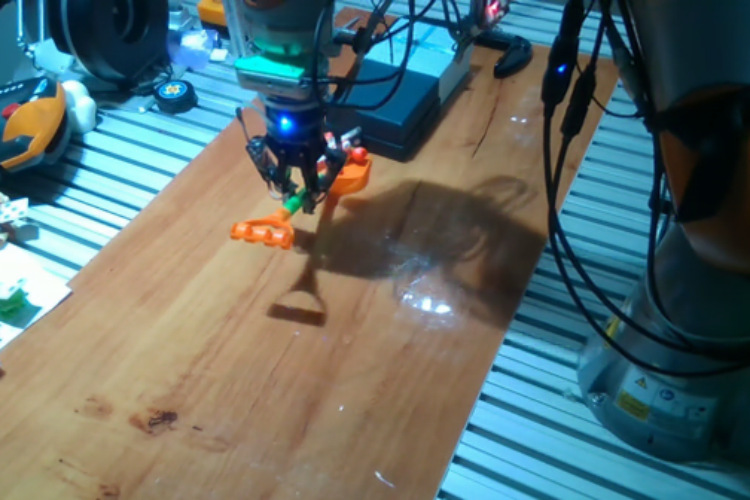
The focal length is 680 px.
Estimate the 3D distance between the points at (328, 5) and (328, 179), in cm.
23.0
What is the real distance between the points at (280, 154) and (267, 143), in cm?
2.4
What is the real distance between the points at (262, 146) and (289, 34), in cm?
19.6
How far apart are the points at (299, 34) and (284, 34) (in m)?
0.016
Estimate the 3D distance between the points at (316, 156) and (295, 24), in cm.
19.0
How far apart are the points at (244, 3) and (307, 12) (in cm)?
7.3
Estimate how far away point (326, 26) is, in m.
0.757
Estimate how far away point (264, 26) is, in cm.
74.0
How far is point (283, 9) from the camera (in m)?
0.719
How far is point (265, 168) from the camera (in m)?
0.917
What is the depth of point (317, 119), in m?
0.842
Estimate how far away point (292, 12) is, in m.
0.722
